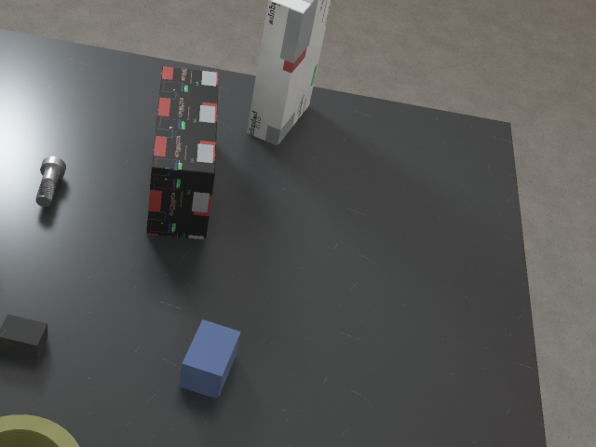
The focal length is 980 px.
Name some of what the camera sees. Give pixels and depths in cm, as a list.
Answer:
- box [183,154]: 94.4 cm

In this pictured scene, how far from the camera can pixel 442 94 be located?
268.5 cm

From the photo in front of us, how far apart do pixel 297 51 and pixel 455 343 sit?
34.2 centimetres

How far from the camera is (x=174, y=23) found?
8.909 ft

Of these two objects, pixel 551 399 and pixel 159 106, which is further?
pixel 551 399

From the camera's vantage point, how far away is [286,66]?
104.2 cm

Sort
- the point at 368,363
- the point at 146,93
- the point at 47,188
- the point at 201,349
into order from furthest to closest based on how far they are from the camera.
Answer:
the point at 146,93 → the point at 47,188 → the point at 368,363 → the point at 201,349

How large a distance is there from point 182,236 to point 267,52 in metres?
0.217

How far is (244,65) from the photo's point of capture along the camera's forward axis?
2631 mm

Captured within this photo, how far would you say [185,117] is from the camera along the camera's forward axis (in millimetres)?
982

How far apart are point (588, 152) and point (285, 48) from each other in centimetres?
176.1

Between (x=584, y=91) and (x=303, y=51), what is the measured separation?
1.940 m

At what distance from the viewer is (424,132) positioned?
3.866ft

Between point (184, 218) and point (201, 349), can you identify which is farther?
point (184, 218)

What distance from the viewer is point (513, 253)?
1055mm

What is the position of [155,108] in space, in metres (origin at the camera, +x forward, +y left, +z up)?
(1.129, 0.163, 0.132)

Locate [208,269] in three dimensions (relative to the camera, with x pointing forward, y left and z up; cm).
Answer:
(96.9, 8.8, -4.5)

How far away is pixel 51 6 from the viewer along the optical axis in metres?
2.678
